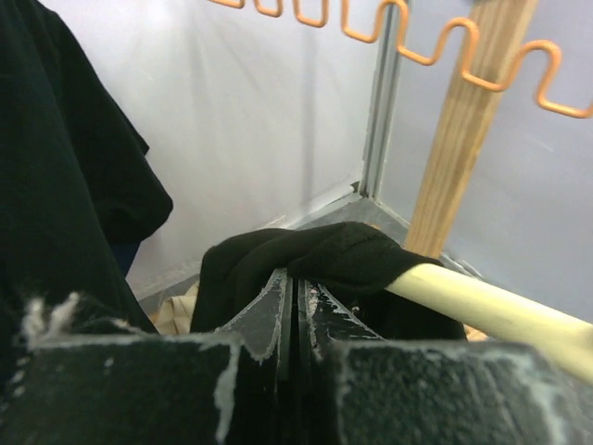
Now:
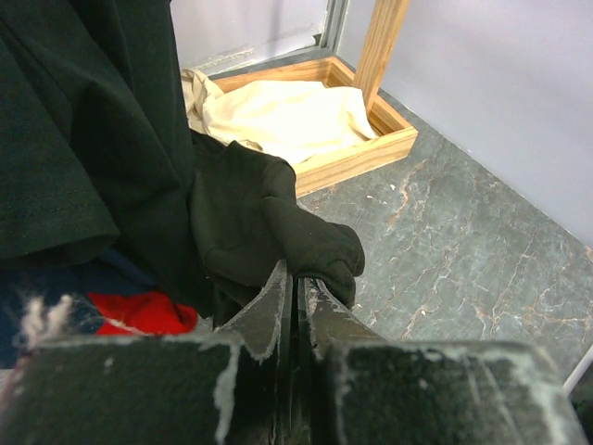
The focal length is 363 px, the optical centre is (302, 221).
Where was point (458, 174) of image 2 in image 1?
hidden
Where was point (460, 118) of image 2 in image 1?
[539, 288]
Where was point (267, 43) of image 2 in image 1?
[300, 205]
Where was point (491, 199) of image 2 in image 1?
out of view
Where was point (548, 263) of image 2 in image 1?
out of view
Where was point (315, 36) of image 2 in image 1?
[353, 184]
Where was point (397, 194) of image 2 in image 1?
hidden
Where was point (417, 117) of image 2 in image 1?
hidden
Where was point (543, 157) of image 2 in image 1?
out of view
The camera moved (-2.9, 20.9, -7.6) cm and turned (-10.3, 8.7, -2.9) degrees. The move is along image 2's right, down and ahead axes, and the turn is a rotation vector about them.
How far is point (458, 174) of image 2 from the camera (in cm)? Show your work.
In image 1: hidden, so can't triangulate
Estimated depth ≈ 60.1 cm
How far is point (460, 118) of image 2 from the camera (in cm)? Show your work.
In image 1: (539, 288)
Lens distortion: small
Corrected for the turn = (539, 288) rotated by (10.3, -8.7, 2.9) degrees = (462, 229)
Parallax in y = 229 − 118 = 111 px
Pixels from centre = 229 − 221 = 8 px
Depth = (focal length × move down − pixels from centre × move ahead) ÷ parallax = (363 × 20.9 − 8 × (-7.6)) ÷ 111 = (7586.7 − (-60.8)) ÷ 111 = 7647.5 ÷ 111 = 68.9 cm
